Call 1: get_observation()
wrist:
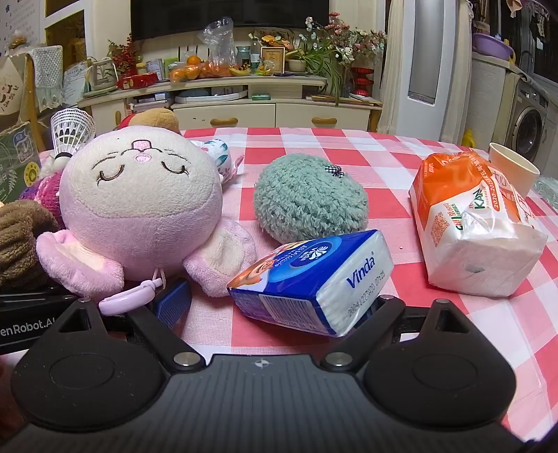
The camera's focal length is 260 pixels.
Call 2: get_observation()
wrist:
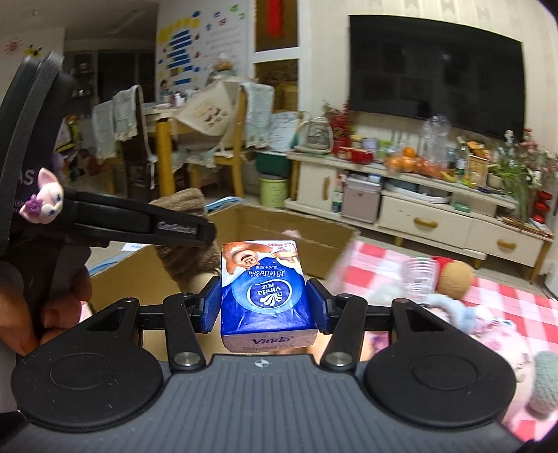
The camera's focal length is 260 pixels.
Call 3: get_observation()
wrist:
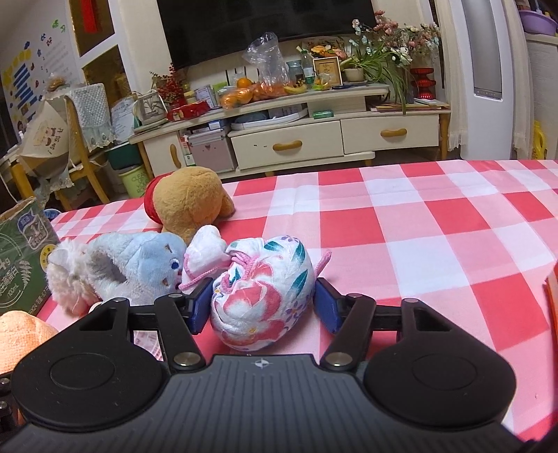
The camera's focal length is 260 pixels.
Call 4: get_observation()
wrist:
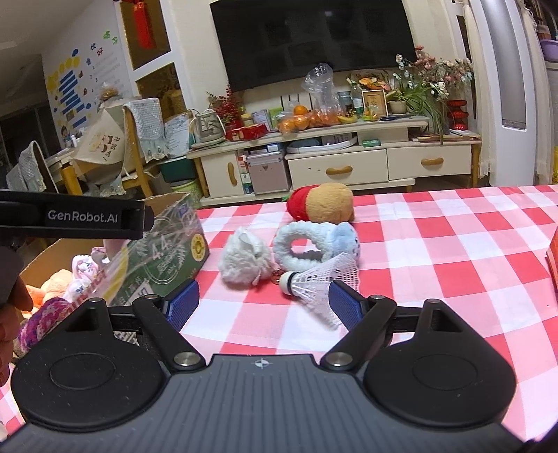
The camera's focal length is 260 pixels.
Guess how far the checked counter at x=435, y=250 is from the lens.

28.9 cm.

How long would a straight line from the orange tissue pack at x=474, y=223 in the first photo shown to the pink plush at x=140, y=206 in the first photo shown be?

16.6 cm.

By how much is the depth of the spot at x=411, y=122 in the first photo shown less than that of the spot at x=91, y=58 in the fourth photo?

52.1 cm.

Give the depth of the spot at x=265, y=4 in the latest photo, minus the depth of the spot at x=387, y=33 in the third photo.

19.2 cm.

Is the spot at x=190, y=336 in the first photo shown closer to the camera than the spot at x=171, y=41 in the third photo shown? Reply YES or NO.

YES.

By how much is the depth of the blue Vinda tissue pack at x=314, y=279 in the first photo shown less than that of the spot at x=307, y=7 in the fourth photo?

98.8 cm.

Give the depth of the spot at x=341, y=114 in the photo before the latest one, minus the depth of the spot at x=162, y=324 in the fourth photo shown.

98.7 cm.

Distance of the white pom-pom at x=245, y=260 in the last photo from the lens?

29.1 cm.

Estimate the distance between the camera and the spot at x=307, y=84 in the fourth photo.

116.4 cm.

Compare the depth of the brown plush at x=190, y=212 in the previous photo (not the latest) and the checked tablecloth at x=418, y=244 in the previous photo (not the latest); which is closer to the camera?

The checked tablecloth.

